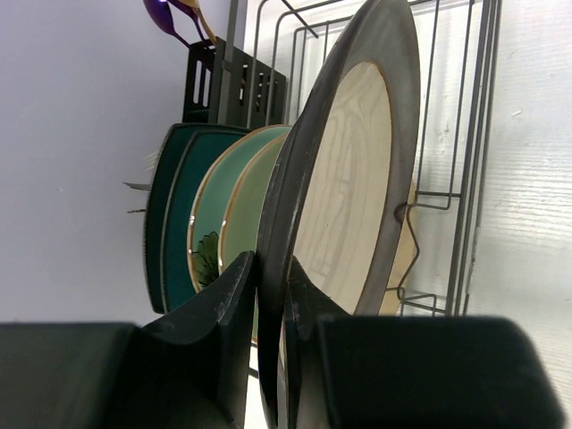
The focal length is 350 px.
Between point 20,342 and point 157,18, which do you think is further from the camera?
point 157,18

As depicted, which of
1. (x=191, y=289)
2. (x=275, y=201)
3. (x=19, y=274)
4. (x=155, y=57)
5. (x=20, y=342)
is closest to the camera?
(x=20, y=342)

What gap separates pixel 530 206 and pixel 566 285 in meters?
0.071

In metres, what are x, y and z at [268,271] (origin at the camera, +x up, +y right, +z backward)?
(-0.016, -0.004, -0.109)

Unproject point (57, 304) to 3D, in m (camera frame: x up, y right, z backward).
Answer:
(-0.090, -0.240, -0.369)

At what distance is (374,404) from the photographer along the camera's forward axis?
0.029 metres

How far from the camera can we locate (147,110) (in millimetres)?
428

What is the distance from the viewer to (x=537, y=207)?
30.1 centimetres

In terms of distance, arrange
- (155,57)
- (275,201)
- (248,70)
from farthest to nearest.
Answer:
(155,57) → (248,70) → (275,201)

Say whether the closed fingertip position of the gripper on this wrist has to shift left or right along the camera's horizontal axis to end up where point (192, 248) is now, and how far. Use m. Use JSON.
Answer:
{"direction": "left", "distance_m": 0.063}

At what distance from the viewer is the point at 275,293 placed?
0.355 feet

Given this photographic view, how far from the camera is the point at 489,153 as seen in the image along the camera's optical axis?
0.323 metres

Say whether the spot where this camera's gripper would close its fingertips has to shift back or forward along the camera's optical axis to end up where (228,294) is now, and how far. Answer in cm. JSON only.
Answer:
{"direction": "back", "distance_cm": 5.3}

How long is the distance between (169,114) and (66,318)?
27.1 centimetres

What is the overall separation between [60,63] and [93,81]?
0.111 feet

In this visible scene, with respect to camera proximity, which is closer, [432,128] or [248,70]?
[432,128]

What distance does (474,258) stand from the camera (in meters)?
0.328

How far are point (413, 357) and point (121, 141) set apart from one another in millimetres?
437

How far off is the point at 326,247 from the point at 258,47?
1.210ft

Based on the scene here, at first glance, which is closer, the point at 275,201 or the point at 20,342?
the point at 20,342

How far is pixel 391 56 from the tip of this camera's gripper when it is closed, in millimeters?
130

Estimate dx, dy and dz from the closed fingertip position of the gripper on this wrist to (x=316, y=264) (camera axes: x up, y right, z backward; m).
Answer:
(-0.009, 0.025, -0.052)

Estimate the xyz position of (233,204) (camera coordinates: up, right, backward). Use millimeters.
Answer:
(11, -34, -242)

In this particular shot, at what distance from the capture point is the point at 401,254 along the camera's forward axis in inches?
13.47

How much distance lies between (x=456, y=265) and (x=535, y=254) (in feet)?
0.213

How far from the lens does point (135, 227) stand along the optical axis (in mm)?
434

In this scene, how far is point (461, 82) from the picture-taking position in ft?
1.111
